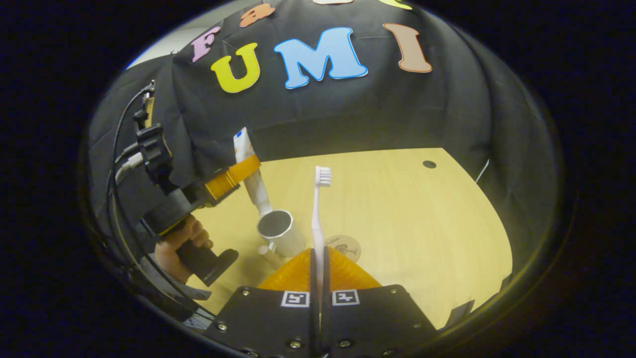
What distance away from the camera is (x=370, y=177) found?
0.485m

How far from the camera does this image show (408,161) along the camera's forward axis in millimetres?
516

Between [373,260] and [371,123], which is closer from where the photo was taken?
[373,260]

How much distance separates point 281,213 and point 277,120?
0.541 meters

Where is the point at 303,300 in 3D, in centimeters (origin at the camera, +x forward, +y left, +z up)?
(6.2, 0.8, -7.0)

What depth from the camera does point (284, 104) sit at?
59.7cm

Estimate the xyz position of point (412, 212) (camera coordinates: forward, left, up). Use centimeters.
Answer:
(33.2, -22.6, -7.8)

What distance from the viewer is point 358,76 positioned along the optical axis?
1.455 ft

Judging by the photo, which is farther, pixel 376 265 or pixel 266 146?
pixel 266 146

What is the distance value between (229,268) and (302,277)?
31.8cm

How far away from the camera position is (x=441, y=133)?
486 mm

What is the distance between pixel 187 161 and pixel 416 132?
1.243 metres

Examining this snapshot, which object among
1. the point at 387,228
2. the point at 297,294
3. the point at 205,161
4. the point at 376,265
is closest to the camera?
the point at 297,294

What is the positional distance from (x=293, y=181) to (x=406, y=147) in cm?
49.1

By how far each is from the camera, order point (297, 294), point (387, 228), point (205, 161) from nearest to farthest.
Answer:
1. point (297, 294)
2. point (387, 228)
3. point (205, 161)

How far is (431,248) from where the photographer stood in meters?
0.235

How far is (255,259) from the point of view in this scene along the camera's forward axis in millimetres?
301

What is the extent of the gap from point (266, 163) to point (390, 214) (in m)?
0.618

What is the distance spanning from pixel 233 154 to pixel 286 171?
0.427 m

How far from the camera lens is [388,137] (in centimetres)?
58.5

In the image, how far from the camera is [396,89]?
1.430 ft

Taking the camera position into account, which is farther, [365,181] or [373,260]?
[365,181]

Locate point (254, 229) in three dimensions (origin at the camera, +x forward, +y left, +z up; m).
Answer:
(0.384, 0.172, -0.141)
